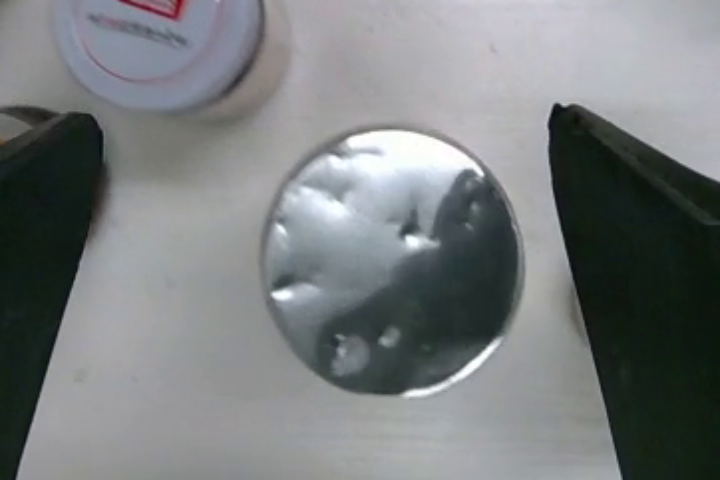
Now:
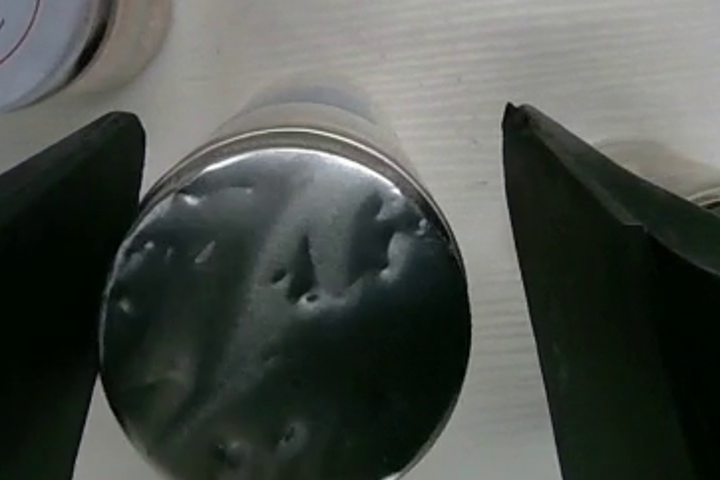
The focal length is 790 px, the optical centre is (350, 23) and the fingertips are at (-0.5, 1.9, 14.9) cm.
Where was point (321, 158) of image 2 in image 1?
[428, 140]
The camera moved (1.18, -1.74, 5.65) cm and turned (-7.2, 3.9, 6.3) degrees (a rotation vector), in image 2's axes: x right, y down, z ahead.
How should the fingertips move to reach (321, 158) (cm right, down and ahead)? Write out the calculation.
In image 1: (428, 140)
Lens distortion: small
With the camera's turn undone = (428, 140) rotated by (7.2, -3.9, -6.3) degrees = (380, 34)
Disparity in y = 34 − 158 = -124 px
Pixels from centre = 34 − 23 = 11 px
Depth = (focal length × move down − pixels from centre × move ahead) ÷ disparity = (790 × (-1.74) − 11 × 5.65) ÷ (-124) = (-1374.6 − 62.15) ÷ (-124) = -1436.75 ÷ (-124) = 11.6 cm
Right of the camera = (x − centre x) × depth ÷ focal length = (321 − 350) × 11.6 ÷ 790 = -0.4 cm
Down from the camera = (y − centre y) × depth ÷ focal length = (158 − 23) × 11.6 ÷ 790 = 2.0 cm
From the fingertips = (right, down, depth) − fingertips = (-0.4, 2.0, 11.6) − (-0.5, 1.9, 14.9) = (0.1, 0.1, -3.3) cm
Between the fingers? no
